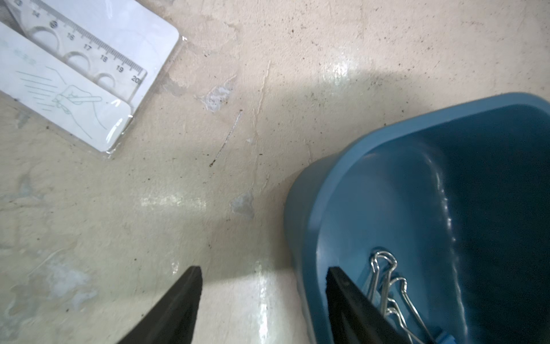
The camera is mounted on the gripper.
To reach the packaged ruler at (77, 68), how far do I go left or right, up or down, forward or back? Reply in plain English.
Estimate: 4.0 inches to the left, 3.4 inches up and 2.0 inches forward.
